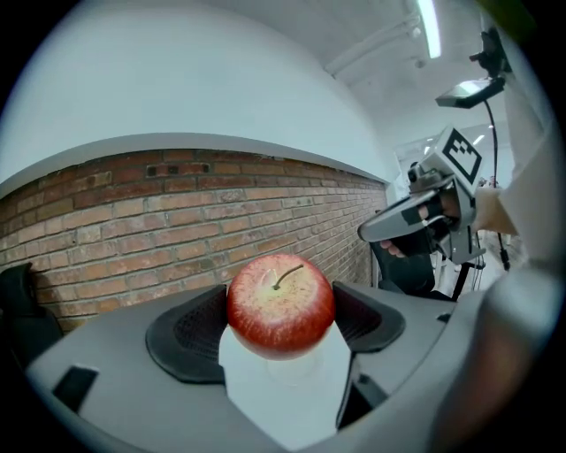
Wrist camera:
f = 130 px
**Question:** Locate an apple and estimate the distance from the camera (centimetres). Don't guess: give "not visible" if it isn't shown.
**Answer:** column 280, row 305, 6 cm

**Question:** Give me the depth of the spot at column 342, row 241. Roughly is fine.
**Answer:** about 97 cm

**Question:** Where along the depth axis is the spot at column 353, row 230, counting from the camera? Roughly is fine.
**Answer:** about 110 cm

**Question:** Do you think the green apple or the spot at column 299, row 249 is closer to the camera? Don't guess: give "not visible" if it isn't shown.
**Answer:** not visible

